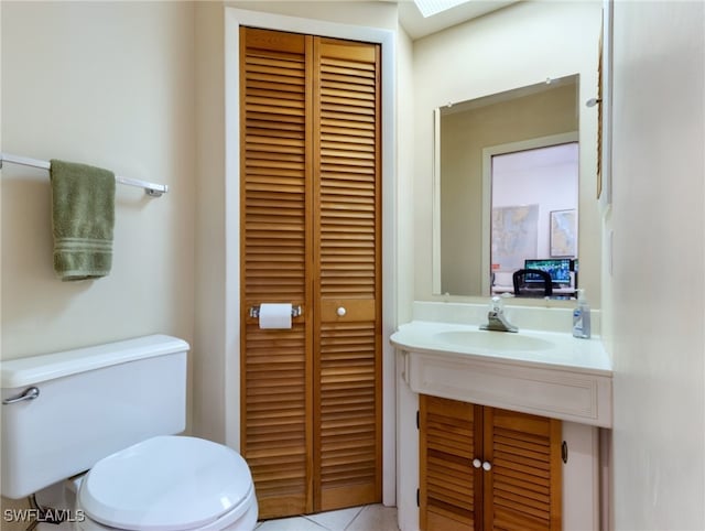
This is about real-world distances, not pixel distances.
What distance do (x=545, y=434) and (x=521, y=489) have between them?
21cm

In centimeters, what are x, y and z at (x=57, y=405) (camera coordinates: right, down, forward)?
(-83, 40, 101)

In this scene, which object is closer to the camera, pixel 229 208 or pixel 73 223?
pixel 73 223

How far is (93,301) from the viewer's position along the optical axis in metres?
1.24

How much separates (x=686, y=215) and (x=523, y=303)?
4.02ft

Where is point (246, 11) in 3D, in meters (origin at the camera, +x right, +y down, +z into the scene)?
(-0.43, -1.02, 1.43)

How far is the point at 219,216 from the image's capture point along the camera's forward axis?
1.46 metres

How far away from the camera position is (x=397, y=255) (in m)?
1.60

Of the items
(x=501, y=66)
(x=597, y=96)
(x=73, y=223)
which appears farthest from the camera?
(x=501, y=66)

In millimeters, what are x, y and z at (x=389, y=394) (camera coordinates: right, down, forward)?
(165, 580, 1593)

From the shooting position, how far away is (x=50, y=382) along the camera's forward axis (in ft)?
3.25

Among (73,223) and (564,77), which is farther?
(564,77)

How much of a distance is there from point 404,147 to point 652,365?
56.4 inches

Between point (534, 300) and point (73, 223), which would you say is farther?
point (534, 300)

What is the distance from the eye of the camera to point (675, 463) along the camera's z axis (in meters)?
0.47

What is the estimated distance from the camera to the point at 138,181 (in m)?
1.30

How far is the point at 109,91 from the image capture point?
4.19 feet

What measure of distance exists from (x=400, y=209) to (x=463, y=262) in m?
0.42

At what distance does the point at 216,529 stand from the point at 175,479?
0.19 metres

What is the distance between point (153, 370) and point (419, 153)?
5.08 ft

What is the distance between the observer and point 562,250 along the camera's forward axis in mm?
1521

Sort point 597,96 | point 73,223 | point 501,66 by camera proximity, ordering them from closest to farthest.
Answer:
1. point 73,223
2. point 597,96
3. point 501,66

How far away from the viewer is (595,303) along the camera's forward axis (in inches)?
56.2
